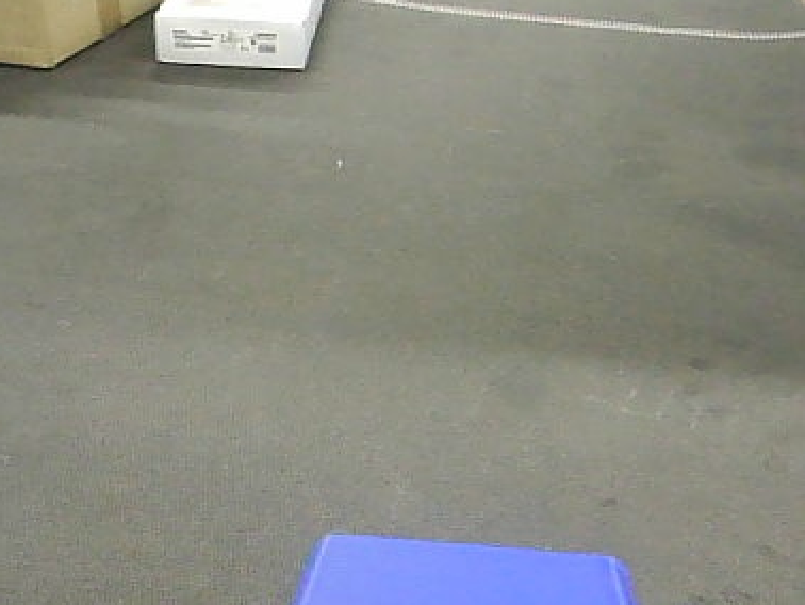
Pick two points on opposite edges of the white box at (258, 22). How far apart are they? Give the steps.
True span ~ 14.9 cm
Edges: (156, 22), (316, 22)
Span in pixels = 316 - 156 = 160 px
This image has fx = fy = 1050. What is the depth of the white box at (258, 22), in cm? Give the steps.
Distance from the camera = focal length * true span / span in pixels = 1050 * 14.9 / 160 = 97.8 cm
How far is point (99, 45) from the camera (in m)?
1.05
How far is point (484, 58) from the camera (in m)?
1.10
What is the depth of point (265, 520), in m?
0.50
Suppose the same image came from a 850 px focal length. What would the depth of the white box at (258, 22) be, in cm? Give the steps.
Distance from the camera = focal length * true span / span in pixels = 850 * 14.9 / 160 = 79.2 cm
